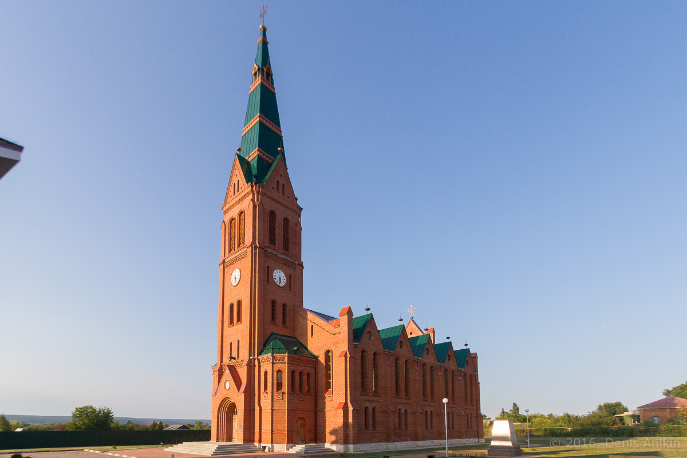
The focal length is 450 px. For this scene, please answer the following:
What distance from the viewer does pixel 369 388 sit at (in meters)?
43.3

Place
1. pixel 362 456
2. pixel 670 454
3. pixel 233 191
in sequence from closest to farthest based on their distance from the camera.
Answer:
pixel 670 454, pixel 362 456, pixel 233 191

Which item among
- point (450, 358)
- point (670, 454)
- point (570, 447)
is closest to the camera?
point (670, 454)

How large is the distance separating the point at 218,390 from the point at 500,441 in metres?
25.9

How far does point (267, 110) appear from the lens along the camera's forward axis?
56.5 meters

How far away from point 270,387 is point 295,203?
21.5m

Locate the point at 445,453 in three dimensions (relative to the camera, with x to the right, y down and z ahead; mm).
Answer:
(8780, 19365, 38844)

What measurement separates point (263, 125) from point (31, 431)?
138 ft

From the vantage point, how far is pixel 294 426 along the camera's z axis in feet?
130

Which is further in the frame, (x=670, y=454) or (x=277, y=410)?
(x=277, y=410)

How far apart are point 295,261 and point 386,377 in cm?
1574

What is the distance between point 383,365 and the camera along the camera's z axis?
46281 millimetres

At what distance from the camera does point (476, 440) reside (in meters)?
61.9

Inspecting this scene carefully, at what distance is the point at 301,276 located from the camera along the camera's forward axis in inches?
1991

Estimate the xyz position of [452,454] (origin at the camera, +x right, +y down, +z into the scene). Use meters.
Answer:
(8.82, 18.23, 36.38)

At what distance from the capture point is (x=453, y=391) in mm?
60094

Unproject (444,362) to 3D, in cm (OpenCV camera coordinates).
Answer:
(1334, 1764, 5934)

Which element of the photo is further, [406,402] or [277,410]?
[406,402]

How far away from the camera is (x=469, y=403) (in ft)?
208

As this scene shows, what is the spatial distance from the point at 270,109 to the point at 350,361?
33.4m

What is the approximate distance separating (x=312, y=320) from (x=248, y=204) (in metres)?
13.9

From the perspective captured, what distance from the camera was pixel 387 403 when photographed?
45.2 metres

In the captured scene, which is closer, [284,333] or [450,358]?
[284,333]
